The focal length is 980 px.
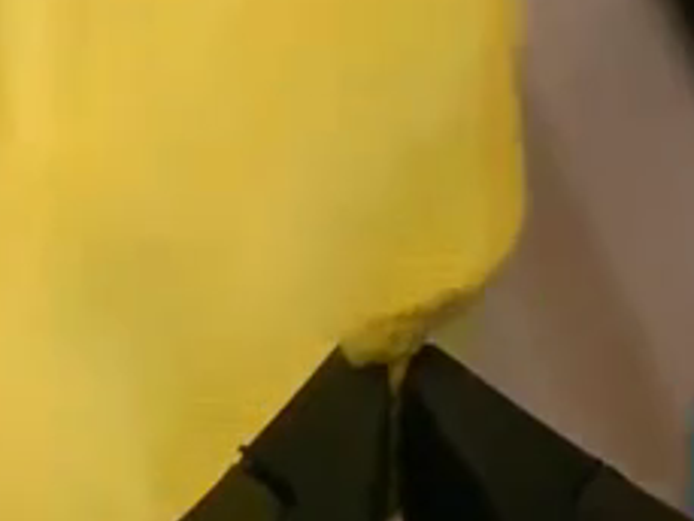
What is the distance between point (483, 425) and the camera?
0.276 ft

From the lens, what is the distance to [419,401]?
90 millimetres

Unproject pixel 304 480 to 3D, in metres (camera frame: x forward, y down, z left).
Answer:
(0.072, 0.016, 0.003)

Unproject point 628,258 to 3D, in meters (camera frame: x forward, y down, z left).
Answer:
(0.287, -0.001, -0.081)

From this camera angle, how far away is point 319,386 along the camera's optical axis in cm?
9.2

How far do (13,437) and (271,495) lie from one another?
0.169 meters

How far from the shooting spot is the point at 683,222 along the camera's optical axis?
11.60 inches

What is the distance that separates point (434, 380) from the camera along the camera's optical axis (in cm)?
9.5

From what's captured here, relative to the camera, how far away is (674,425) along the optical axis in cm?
27.0

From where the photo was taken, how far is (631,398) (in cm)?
27.1

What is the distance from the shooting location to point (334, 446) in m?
0.078

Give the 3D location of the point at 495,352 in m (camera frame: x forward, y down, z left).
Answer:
(0.268, 0.025, -0.040)

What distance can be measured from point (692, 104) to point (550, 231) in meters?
0.070

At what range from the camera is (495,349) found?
0.269 m

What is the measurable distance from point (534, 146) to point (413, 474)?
219 mm
